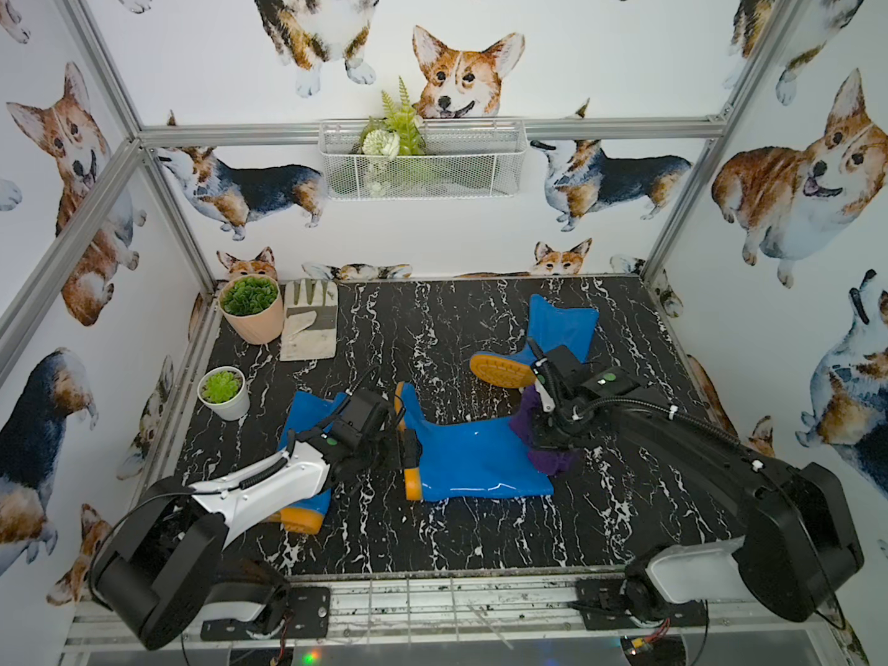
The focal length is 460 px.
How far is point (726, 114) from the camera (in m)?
0.927
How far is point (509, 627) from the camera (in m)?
0.752
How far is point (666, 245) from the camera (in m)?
1.171
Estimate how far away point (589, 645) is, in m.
0.730
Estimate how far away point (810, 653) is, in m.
0.727
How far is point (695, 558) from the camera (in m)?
0.576
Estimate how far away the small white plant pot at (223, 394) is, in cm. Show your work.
Real size ≈ 9.9 cm
Edge pixels: (197, 394), (249, 394)
Size in the image = 249 − 197 = 52 px
Distance from the camera = focal length × real size ÷ size in the image = 460 × 9.9 ÷ 52 = 87.6 cm
